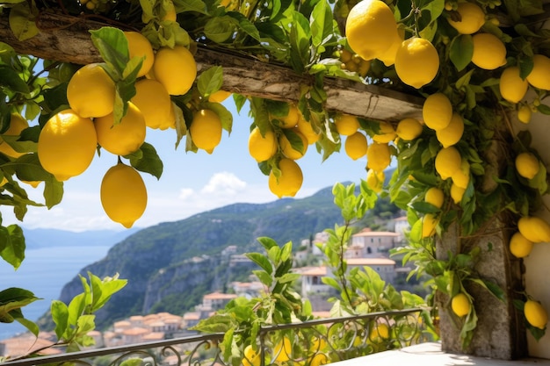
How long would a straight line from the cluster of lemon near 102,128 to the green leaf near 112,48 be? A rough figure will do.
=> about 12 cm
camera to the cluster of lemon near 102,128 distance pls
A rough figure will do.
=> about 95 cm
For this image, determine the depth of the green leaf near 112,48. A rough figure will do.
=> about 91 cm
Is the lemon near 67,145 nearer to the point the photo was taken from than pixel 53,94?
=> yes
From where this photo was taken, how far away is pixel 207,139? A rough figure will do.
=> about 133 cm
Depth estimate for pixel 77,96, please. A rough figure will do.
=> about 91 cm
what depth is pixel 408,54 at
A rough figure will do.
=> about 127 cm
